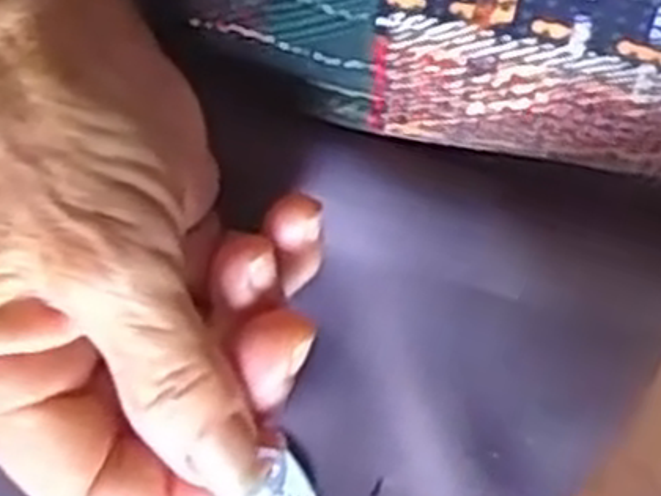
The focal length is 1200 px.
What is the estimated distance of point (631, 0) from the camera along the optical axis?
236 mm

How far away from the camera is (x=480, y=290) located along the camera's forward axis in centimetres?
29.7

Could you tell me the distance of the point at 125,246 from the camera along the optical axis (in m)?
0.237

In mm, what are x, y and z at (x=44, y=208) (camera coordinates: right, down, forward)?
(-56, -8, 240)

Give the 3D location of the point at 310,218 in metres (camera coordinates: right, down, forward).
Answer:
(-0.004, -0.007, 0.267)

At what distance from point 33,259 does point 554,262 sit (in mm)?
126

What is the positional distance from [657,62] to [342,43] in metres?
0.072

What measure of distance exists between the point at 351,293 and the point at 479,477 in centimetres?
5.4

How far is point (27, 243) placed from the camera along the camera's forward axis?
242 millimetres

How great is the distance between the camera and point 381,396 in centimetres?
29.7

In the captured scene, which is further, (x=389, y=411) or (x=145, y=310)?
(x=389, y=411)

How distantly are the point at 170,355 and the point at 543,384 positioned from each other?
97 millimetres

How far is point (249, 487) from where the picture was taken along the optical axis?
257 millimetres

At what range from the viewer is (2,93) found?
9.69 inches

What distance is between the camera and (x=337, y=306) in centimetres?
29.9

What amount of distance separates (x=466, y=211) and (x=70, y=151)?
0.104m

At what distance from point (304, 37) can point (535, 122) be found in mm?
58

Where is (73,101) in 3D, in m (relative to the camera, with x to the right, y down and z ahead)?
(-0.051, -0.030, 0.242)

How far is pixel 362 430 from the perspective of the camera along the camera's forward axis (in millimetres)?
297

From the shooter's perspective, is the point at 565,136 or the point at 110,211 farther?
the point at 565,136
